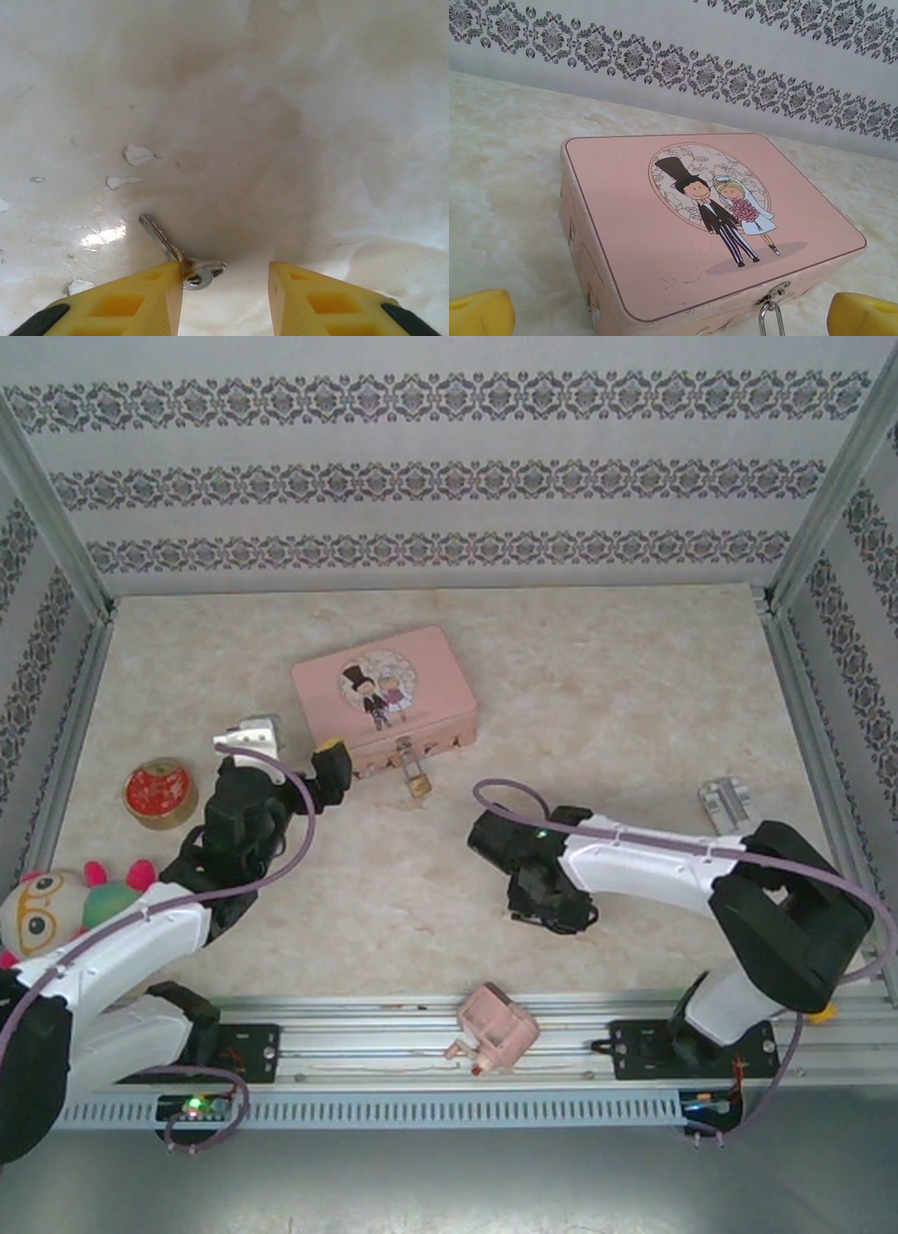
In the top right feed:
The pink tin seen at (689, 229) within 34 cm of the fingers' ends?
yes

